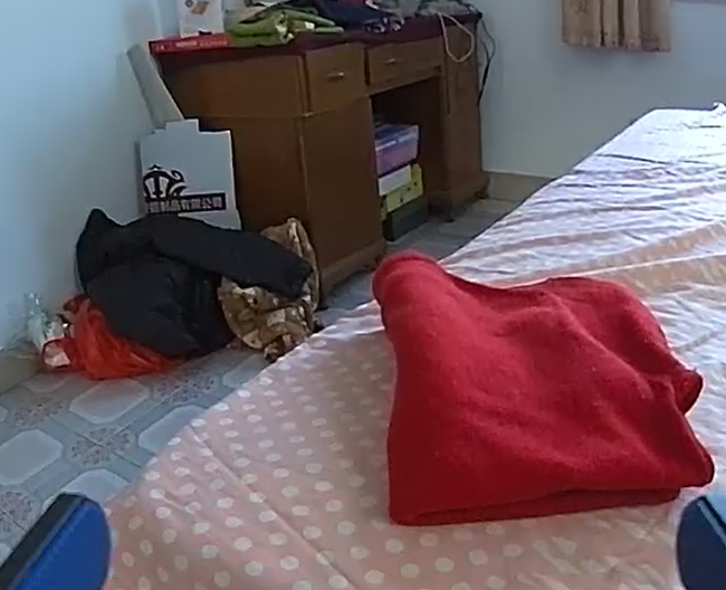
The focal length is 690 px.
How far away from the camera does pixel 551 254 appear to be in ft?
2.186

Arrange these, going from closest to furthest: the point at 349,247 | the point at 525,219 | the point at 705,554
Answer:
the point at 705,554
the point at 525,219
the point at 349,247

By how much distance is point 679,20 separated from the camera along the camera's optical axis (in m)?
2.111

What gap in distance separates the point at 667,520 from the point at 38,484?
51.88 inches

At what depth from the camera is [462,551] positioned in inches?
12.58

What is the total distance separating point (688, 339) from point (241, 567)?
363 mm

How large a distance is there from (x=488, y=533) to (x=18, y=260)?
171.9 centimetres

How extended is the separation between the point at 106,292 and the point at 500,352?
4.861ft

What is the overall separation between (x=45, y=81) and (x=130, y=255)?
54.7 centimetres

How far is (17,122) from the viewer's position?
162.4 centimetres

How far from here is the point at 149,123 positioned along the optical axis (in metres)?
1.990

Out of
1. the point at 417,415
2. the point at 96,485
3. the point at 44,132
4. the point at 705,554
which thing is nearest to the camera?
the point at 705,554

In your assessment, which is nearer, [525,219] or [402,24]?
[525,219]

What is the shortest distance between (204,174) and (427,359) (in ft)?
5.446

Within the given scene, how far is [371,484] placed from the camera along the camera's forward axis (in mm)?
371

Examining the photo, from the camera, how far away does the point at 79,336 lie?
1662 mm

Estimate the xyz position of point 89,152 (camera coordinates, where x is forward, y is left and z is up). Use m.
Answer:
(1.840, 0.790, 0.412)

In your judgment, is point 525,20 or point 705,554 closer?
point 705,554

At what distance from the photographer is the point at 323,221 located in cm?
194.9

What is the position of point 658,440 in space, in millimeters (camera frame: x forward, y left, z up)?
(358, -168, -83)

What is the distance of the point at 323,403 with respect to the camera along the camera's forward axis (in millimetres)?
452

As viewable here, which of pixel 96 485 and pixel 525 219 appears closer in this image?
pixel 525 219

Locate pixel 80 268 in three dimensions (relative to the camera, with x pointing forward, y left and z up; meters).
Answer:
(1.826, 0.800, 0.076)
